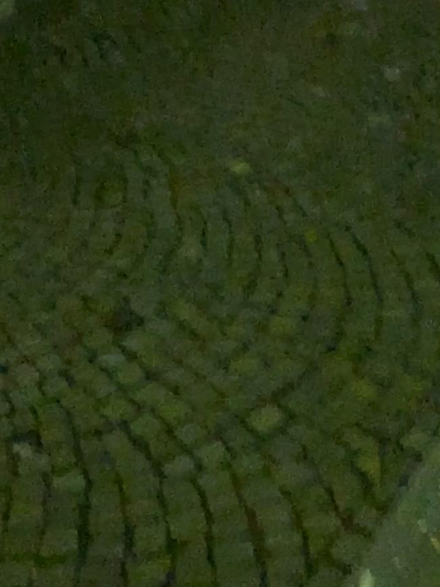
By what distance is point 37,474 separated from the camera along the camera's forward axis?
267 cm

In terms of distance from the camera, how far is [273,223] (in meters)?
3.66

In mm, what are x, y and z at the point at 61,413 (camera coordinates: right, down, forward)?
(-423, 323, 2870)

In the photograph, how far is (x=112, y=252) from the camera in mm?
3547

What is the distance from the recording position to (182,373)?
3.00m

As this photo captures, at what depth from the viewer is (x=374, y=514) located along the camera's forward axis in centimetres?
244

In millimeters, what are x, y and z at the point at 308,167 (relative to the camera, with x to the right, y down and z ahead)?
(333, -473, 3981)

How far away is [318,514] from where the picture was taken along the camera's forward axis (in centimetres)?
247

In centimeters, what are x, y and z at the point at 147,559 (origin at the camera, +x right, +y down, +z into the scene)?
(-16, 59, 240)

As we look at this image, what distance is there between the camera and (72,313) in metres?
3.27

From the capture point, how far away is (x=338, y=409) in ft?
9.23

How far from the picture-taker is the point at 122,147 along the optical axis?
4175mm
